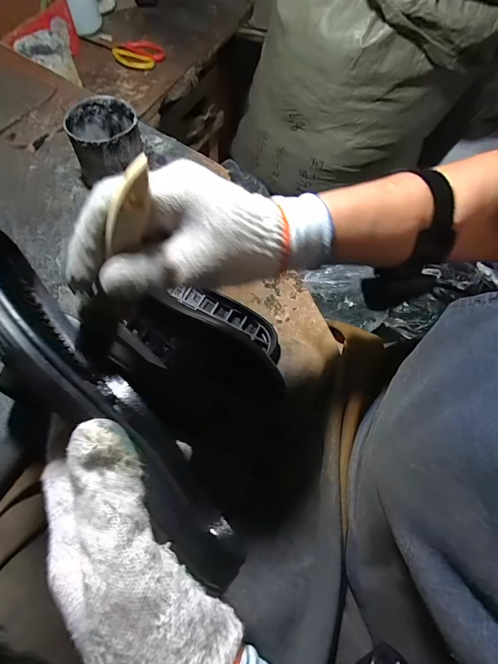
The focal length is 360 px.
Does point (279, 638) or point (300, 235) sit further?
point (279, 638)

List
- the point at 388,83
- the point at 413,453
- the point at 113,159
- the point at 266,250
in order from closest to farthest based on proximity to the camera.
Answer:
1. the point at 413,453
2. the point at 266,250
3. the point at 113,159
4. the point at 388,83

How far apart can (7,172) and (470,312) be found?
64.8 cm

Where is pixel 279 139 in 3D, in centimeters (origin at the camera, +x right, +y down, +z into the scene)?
(8.3, -51.9, 96.6)

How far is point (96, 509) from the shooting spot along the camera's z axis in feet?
0.502

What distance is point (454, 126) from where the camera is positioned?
40.98 inches

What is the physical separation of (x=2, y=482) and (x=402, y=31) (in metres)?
0.908

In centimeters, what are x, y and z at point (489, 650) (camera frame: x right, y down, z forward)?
(9.7, 12.9, 14.5)

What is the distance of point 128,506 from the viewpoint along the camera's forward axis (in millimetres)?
158

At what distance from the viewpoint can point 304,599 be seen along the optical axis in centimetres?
32.5

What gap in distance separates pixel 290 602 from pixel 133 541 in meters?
0.247

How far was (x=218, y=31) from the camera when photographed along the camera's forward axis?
835 mm

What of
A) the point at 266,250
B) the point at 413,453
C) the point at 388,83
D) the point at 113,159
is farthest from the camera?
the point at 388,83

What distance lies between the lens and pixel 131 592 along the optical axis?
14.4 centimetres

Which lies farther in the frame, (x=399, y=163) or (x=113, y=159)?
(x=399, y=163)

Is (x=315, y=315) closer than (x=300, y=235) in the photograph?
No

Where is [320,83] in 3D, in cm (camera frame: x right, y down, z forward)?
(15.5, -53.8, 77.6)

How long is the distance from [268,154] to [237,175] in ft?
0.699

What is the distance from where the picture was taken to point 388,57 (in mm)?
671

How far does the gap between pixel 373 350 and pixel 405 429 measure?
19.9 cm

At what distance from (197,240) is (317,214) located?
0.096 m

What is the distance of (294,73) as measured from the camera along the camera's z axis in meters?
0.810

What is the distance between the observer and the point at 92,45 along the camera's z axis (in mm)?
802
